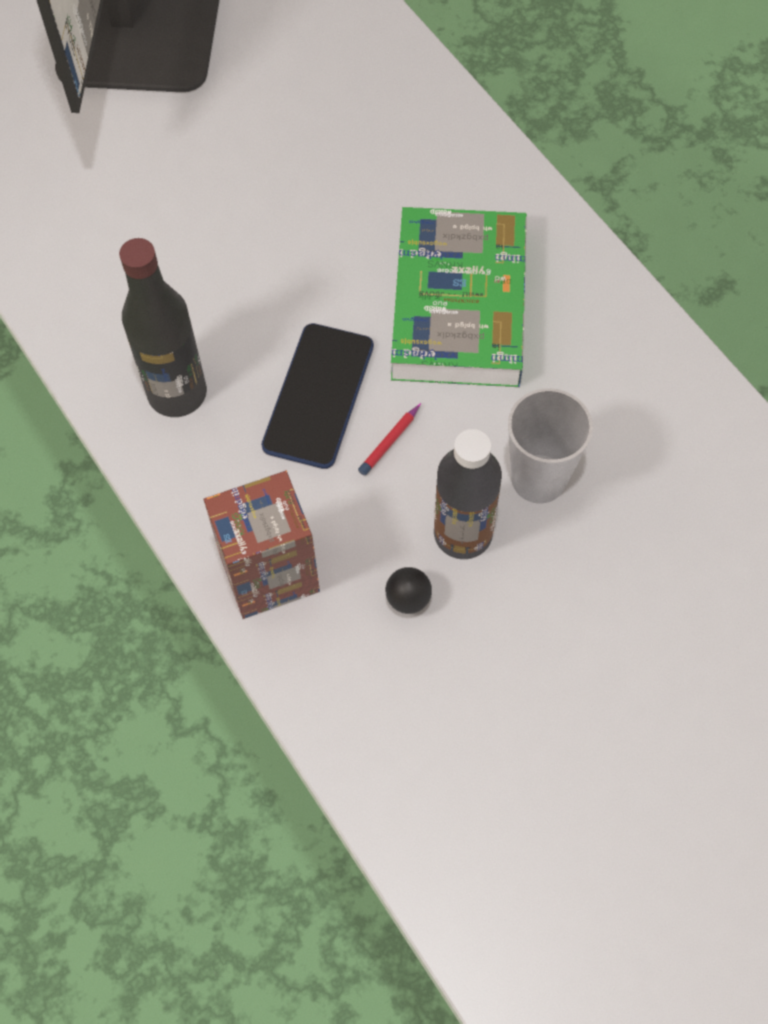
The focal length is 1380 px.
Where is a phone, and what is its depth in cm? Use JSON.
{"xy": [318, 396], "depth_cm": 134.9}
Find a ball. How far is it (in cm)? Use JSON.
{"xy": [408, 590], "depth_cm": 122.6}
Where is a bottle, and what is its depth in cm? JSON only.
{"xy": [160, 334], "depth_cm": 122.0}
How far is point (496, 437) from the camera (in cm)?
133.8
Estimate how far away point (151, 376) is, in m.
1.282
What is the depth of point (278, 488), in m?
1.172
